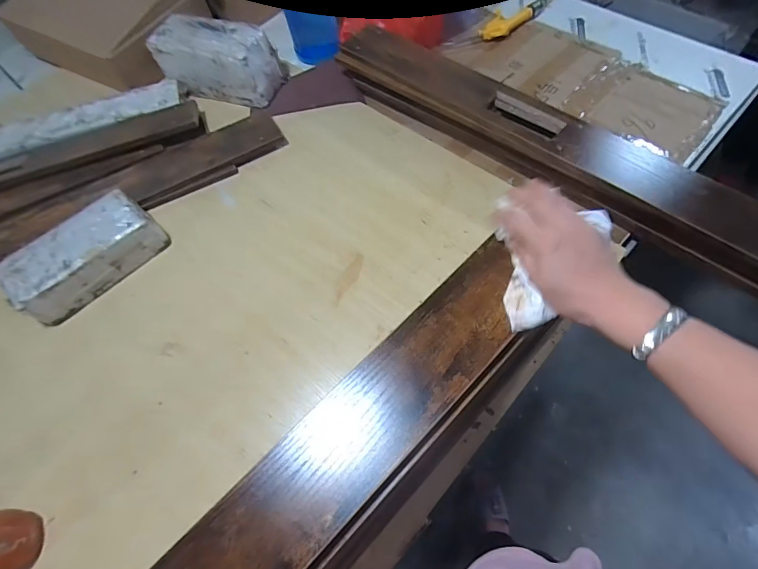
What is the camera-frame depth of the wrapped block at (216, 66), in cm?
73.7
